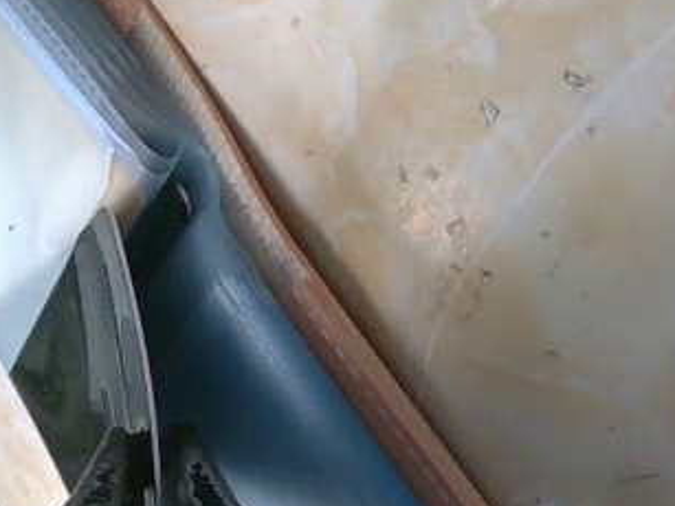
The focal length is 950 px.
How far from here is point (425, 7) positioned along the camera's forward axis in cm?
9.7

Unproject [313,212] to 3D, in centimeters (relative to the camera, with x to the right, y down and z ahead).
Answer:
(-0.4, -0.5, 12.2)

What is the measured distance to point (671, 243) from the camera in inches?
3.50

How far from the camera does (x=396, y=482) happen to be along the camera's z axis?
4.75 inches

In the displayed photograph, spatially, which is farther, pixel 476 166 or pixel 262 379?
pixel 262 379

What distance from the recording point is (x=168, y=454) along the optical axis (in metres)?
0.124

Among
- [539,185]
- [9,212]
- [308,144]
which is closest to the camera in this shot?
[539,185]

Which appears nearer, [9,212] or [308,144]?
[308,144]

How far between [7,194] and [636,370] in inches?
4.06

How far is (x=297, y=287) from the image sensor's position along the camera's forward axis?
0.402ft

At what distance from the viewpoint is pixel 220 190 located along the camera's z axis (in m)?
0.127

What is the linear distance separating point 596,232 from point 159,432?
70 millimetres

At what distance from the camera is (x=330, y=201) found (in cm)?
11.9

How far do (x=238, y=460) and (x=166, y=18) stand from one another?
62 mm

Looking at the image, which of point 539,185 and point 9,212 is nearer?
point 539,185

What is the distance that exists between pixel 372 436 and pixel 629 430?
34 millimetres

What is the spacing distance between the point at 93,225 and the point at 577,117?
0.074 metres

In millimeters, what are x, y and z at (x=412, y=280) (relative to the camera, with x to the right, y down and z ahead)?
(8, 3, 114)

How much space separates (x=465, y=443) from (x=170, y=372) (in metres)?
0.045

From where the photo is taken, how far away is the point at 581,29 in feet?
0.284

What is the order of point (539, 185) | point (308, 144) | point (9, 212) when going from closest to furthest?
point (539, 185)
point (308, 144)
point (9, 212)

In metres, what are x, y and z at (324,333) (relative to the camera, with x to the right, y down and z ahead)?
(-0.002, 0.010, 0.122)

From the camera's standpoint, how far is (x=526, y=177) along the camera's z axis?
97 millimetres
